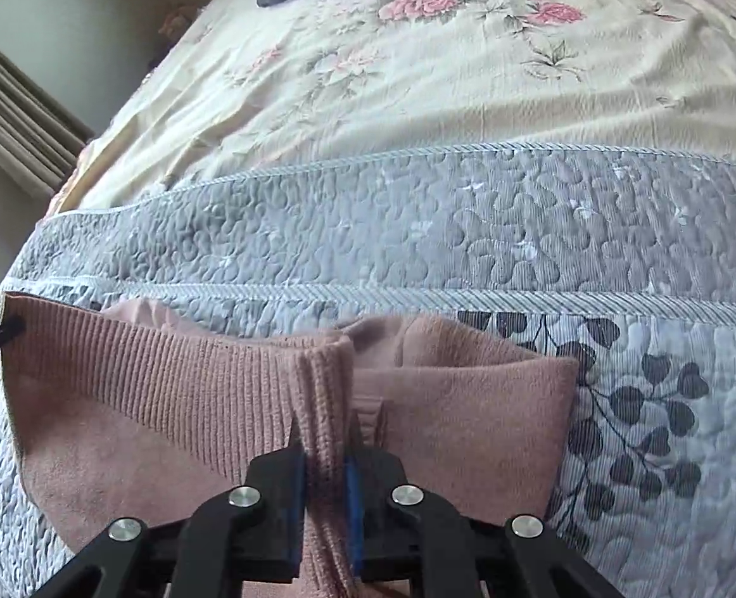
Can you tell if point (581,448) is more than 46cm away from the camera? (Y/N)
N

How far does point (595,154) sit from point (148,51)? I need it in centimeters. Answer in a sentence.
The distance of point (148,51) from point (595,154) is about 180.1cm.

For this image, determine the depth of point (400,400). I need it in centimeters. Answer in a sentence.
Point (400,400) lies at roughly 23.5cm from the camera.

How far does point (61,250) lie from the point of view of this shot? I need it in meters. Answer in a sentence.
In this image, the depth of point (61,250) is roughly 0.566m.

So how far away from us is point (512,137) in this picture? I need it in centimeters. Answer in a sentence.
Point (512,137) is at a depth of 32.8cm.

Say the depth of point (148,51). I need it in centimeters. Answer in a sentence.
Looking through the camera, point (148,51) is about 126.4cm away.

